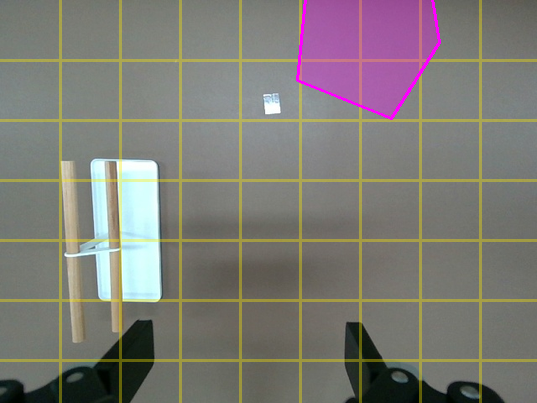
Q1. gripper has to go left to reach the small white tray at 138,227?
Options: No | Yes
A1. Yes

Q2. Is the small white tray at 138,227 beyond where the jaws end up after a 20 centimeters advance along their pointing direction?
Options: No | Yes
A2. Yes

